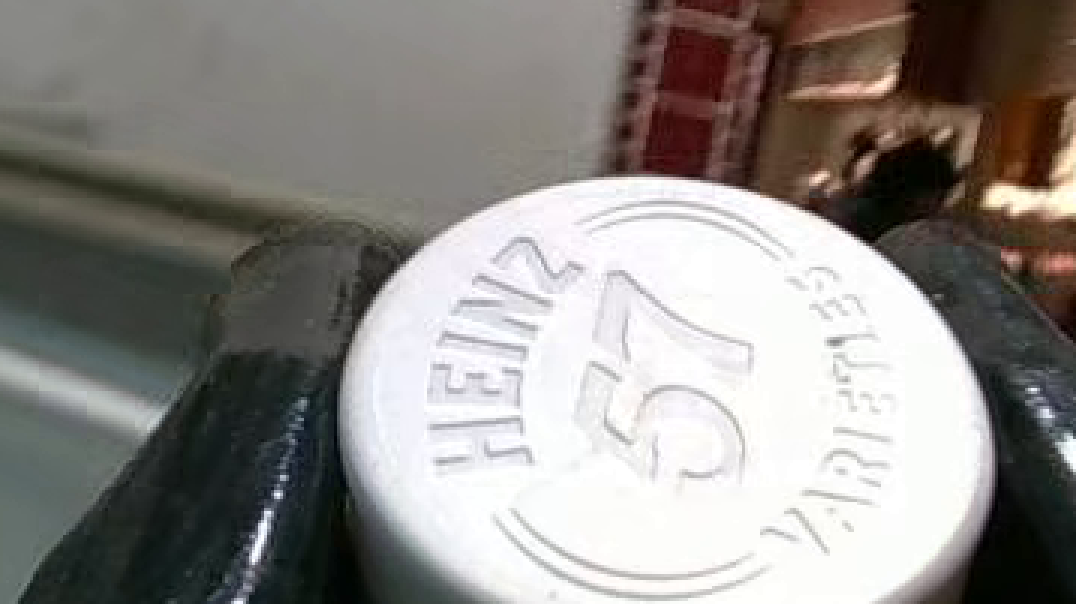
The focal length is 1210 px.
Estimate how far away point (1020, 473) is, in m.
0.065
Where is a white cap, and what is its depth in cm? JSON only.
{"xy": [671, 458], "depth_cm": 6.4}
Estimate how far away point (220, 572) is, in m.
0.058
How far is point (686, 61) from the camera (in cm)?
74.1
